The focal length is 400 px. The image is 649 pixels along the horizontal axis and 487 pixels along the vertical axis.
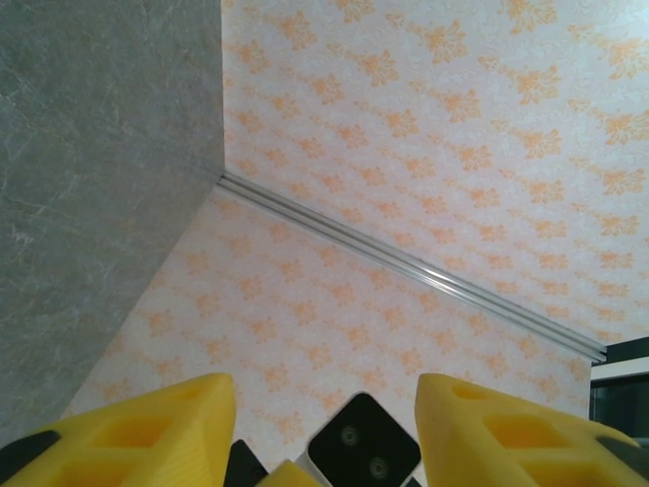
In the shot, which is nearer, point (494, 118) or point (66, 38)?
point (66, 38)

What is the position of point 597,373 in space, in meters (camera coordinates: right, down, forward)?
(0.638, 0.297, 0.906)

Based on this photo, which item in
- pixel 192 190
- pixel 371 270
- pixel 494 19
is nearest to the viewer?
pixel 494 19

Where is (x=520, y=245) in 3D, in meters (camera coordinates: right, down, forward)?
(0.371, 0.001, 0.732)

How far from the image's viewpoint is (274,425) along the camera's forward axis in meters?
0.733

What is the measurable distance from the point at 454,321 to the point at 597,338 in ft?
1.068

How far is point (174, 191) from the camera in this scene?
0.640 m

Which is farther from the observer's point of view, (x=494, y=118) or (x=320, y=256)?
(x=320, y=256)

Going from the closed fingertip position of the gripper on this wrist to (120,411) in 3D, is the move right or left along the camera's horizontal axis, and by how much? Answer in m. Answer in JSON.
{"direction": "left", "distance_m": 0.037}

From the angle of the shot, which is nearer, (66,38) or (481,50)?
(66,38)

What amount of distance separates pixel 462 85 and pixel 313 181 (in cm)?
36.6

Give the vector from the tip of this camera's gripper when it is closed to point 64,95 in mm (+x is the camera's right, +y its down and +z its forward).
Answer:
(-215, -159, 238)

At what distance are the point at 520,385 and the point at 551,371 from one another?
88mm

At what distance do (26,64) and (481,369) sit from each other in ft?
2.935

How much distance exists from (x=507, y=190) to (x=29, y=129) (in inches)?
24.52

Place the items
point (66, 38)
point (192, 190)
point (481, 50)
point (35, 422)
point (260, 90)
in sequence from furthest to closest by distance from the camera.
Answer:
point (192, 190), point (260, 90), point (35, 422), point (481, 50), point (66, 38)

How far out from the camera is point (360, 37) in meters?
0.517

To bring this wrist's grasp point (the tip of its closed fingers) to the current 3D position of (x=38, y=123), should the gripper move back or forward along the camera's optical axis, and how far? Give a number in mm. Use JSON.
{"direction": "forward", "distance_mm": 225}

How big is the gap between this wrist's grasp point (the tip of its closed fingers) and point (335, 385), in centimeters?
73.4

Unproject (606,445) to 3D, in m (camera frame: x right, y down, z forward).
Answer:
(0.044, 0.031, 0.061)

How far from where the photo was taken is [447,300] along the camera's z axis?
0.910 m

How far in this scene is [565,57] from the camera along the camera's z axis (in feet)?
1.454

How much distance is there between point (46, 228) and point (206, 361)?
444 millimetres

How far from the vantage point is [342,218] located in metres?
0.891

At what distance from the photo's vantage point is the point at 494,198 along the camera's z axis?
664mm

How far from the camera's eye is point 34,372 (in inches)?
18.84

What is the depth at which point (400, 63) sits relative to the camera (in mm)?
527
